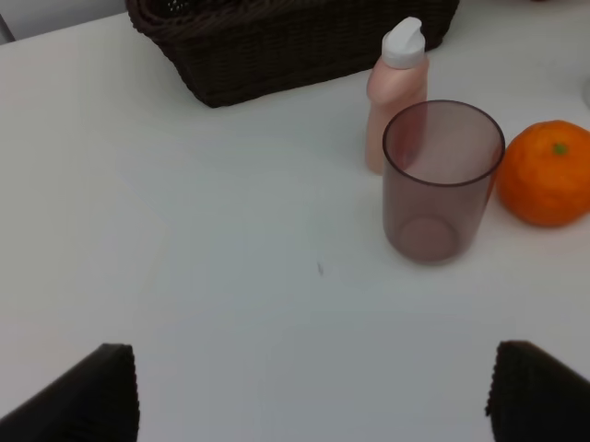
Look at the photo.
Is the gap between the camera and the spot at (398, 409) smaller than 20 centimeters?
no
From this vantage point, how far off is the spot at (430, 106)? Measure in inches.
14.0 inches
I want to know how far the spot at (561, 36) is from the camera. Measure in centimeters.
53.3 centimeters
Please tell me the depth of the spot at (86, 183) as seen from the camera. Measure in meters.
0.462 meters
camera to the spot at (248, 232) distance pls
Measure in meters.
0.425 meters
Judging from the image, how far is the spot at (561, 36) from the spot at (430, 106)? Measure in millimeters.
264 millimeters
